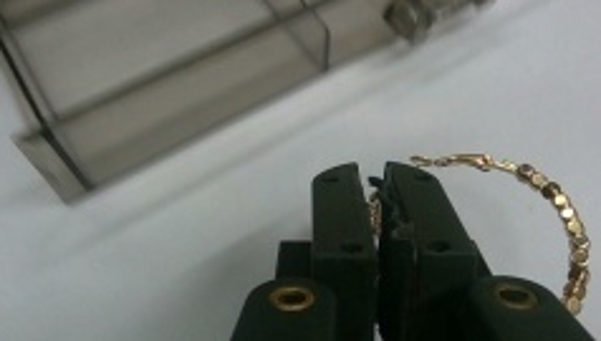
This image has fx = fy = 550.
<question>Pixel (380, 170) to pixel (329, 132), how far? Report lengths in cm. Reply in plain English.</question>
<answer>A string stretched from pixel (380, 170) to pixel (329, 132) would measure 1.8 cm.</answer>
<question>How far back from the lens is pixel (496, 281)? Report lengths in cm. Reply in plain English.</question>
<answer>In camera coordinates, pixel (496, 281) has a depth of 7.5 cm.</answer>
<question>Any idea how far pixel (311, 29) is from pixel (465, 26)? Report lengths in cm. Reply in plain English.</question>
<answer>The actual distance between pixel (311, 29) and pixel (465, 26) is close to 6.0 cm.</answer>
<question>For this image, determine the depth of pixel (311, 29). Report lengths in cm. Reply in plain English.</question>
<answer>Judging by eye, pixel (311, 29) is 14.1 cm from the camera.</answer>
